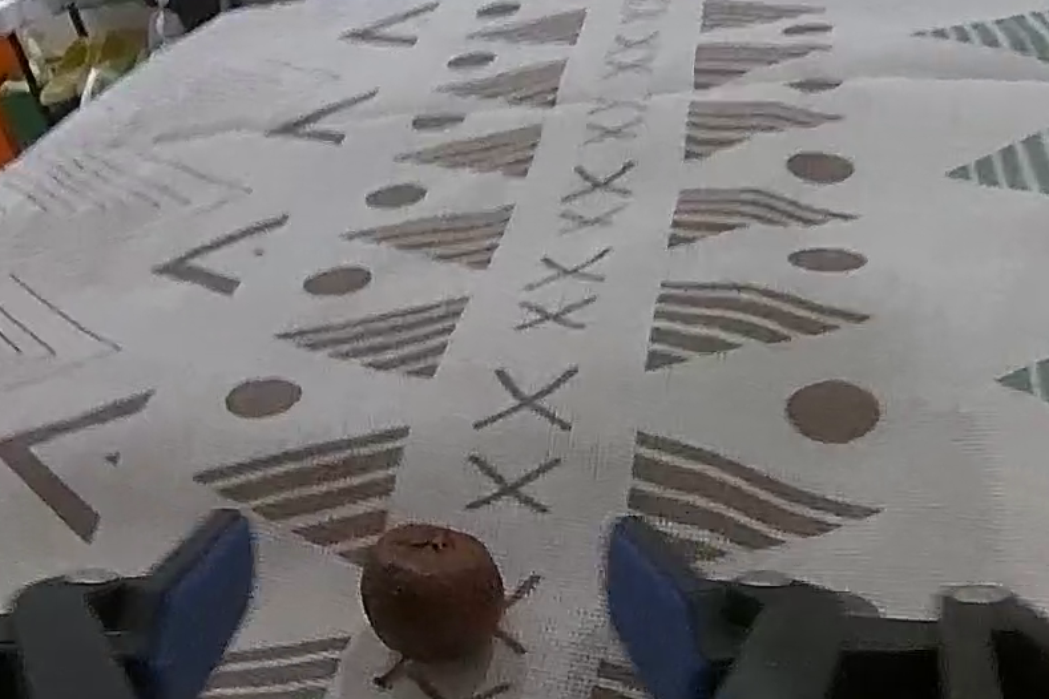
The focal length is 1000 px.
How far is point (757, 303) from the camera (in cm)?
21.1
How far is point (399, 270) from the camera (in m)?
0.26
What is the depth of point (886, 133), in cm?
25.8
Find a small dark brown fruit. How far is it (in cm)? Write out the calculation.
Location: (431, 582)
Endpoints: (363, 572), (499, 617)
Size in the image = √((499 − 363)² + (617 − 572)²) = 143 px
Physical size ≈ 2.5 cm
Distance = focal length × physical size ÷ size in the image = 1000 × 2.5 ÷ 143 = 17.5 cm
